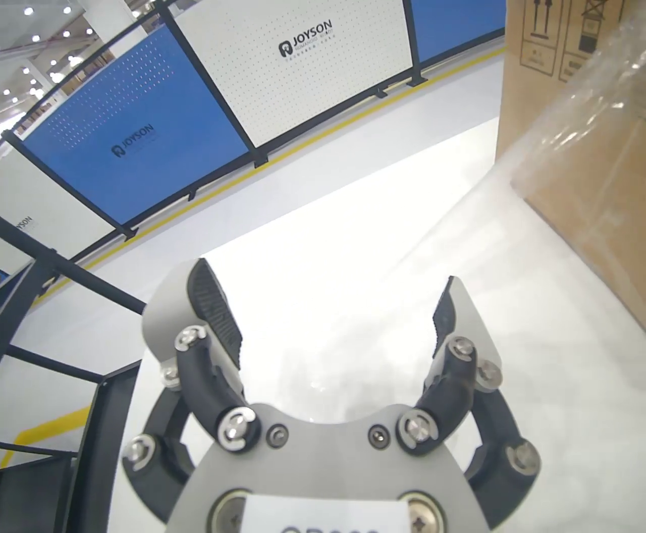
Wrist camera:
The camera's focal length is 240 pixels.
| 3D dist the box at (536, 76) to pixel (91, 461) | 101cm |
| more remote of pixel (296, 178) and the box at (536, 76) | pixel (296, 178) |
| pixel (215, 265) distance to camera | 33cm |
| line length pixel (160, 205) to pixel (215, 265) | 233cm |
